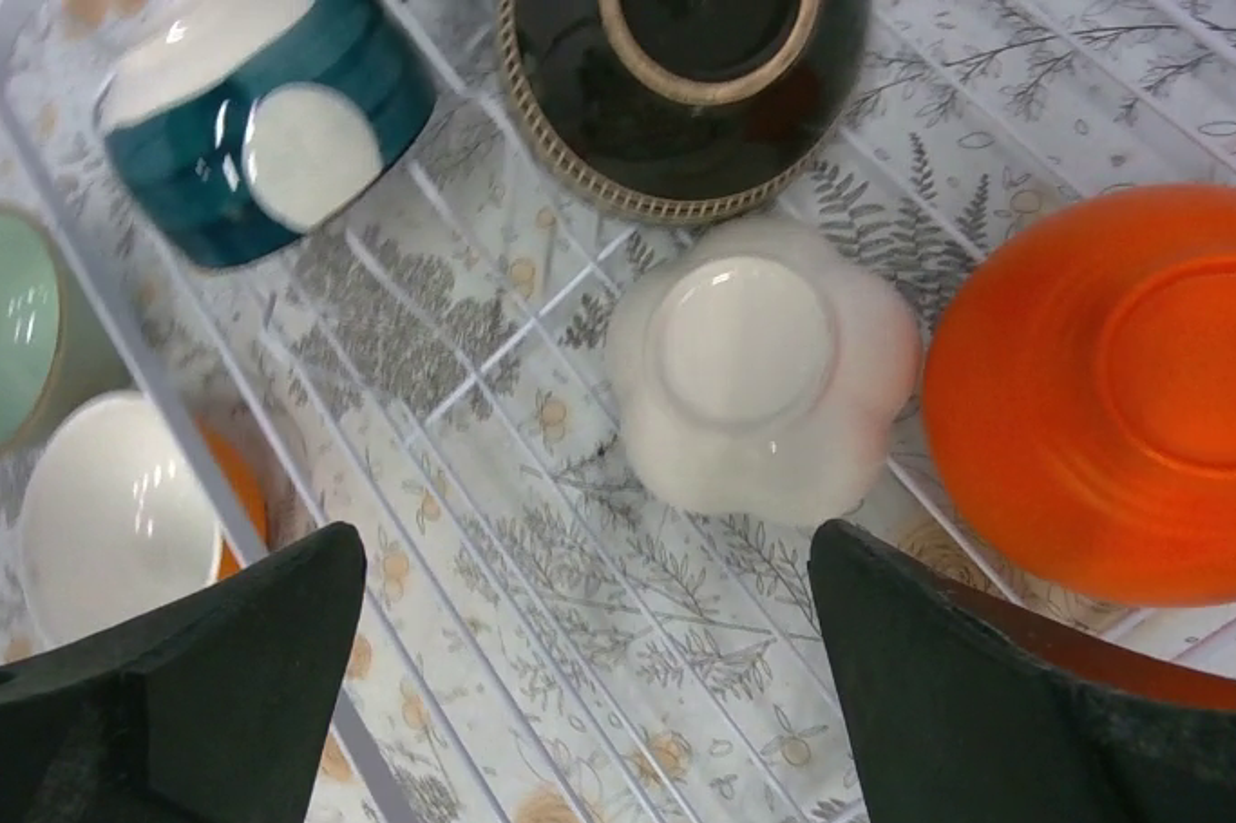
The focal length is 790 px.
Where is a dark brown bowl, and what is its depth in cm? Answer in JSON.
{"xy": [681, 91], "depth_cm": 19.2}
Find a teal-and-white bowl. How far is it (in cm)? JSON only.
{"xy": [268, 127], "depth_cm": 22.8}
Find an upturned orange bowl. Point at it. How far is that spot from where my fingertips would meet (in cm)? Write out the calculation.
Where the fingertips would meet: pixel (585, 539), depth ≈ 14.9 cm
Upturned orange bowl: pixel (1155, 389), depth ≈ 16.5 cm
Forward = object depth - fingertip depth = 16.5 - 14.9 = 1.6 cm
Right of the fingertips ≈ 12.2 cm
Down from the fingertips ≈ -3.0 cm
Distance = √(forward² + right² + down²) = √(1.6² + 12.2² + (-3.0)²) = 12.7 cm
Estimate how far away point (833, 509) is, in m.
0.228
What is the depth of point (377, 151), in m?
0.247
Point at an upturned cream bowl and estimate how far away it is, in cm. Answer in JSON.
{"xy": [760, 360], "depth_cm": 21.2}
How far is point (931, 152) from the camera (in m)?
0.264
